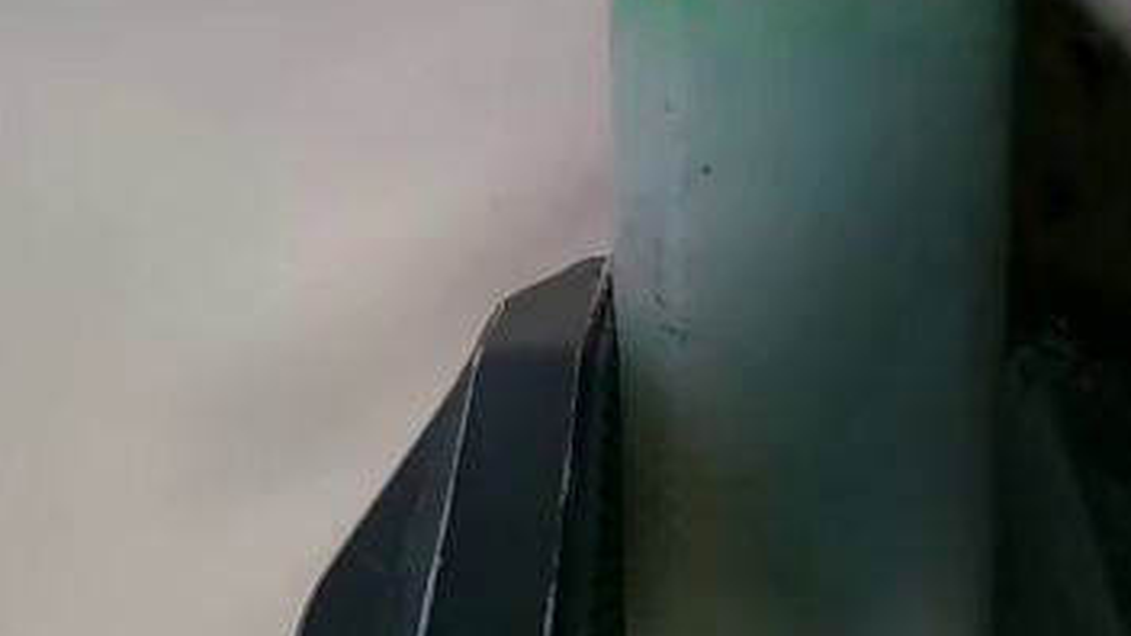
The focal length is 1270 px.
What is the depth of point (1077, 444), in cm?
6.8
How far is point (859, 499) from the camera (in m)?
0.078
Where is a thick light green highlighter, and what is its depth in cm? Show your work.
Position in the image: (804, 380)
Endpoints: (622, 225), (1008, 215)
Apparent span = sqrt((1008 - 622)**2 + (225 - 215)**2) = 386 px
Physical span ~ 2.4 cm
Depth = focal length * physical span / apparent span = 1270 * 2.4 / 386 = 7.9 cm
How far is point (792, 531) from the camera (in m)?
0.078
